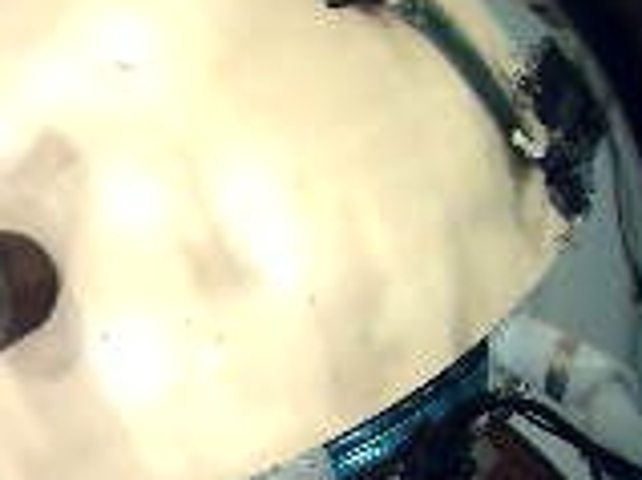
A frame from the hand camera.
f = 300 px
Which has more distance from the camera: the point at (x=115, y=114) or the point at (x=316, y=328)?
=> the point at (x=316, y=328)
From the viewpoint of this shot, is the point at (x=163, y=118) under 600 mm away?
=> yep
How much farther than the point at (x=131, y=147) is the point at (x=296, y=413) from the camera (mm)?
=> about 66 mm
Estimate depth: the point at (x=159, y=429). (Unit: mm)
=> about 254 mm
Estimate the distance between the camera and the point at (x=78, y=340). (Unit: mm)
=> about 221 mm
